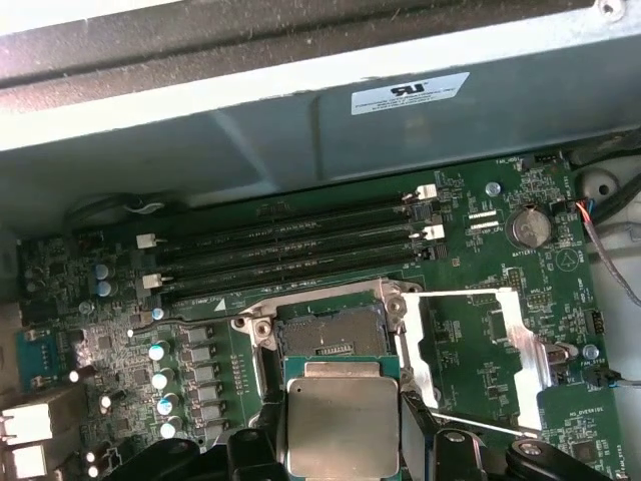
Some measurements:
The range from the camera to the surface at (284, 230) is 0.21 meters.
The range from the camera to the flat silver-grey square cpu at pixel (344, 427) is 0.14 meters.
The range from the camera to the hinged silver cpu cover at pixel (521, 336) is 0.16 meters.
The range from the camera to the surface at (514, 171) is 0.21 meters.
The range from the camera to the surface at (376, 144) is 0.15 meters.
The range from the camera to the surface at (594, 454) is 0.21 meters.
